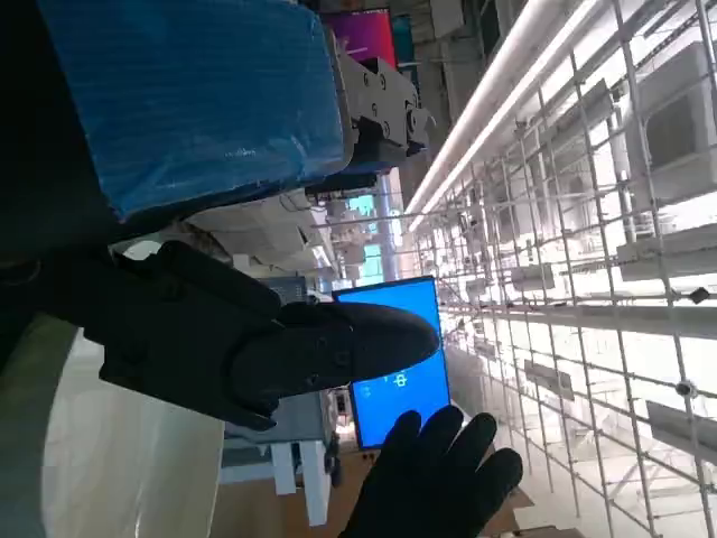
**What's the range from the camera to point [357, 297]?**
121.5 centimeters

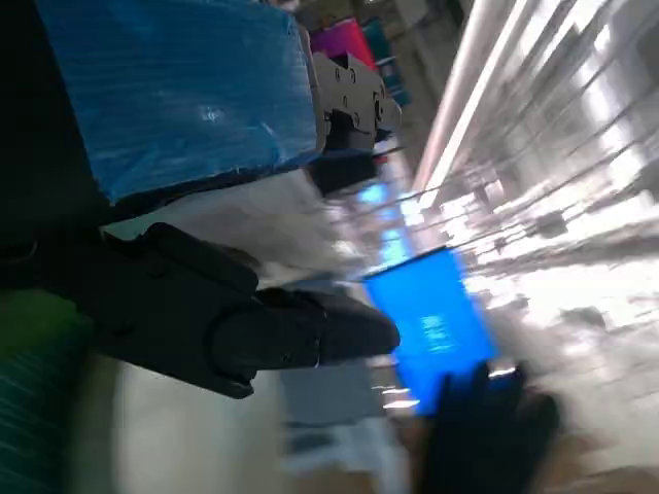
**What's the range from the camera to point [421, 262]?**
116.6 centimeters

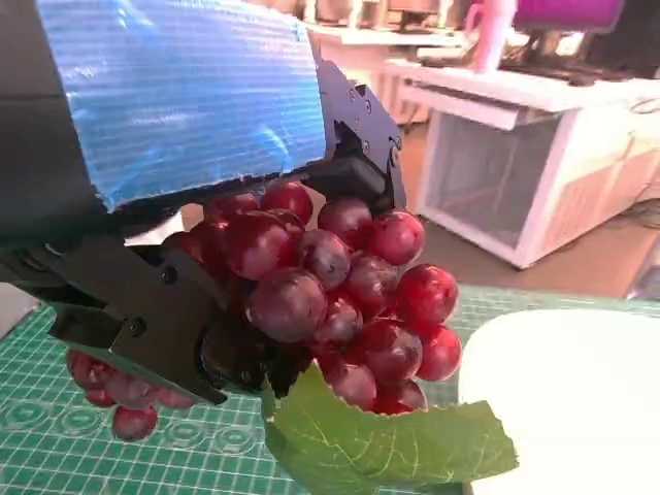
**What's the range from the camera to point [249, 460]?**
22.9 centimeters

